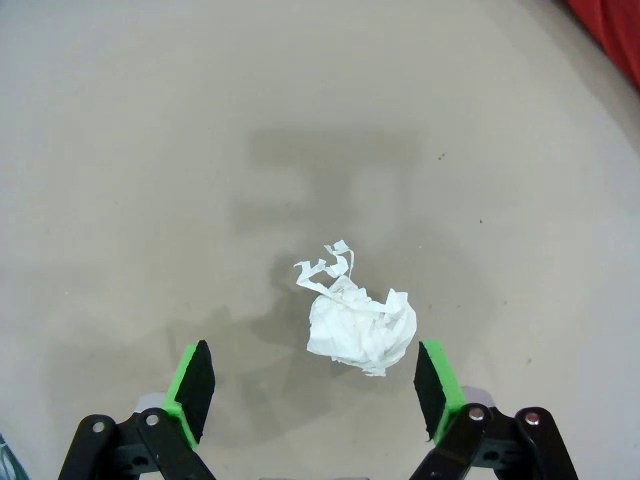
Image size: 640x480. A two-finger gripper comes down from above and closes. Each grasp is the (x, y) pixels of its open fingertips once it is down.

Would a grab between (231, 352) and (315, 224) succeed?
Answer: No

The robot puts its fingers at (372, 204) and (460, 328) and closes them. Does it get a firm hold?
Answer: No

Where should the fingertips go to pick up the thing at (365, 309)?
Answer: [[316, 360], [384, 255]]

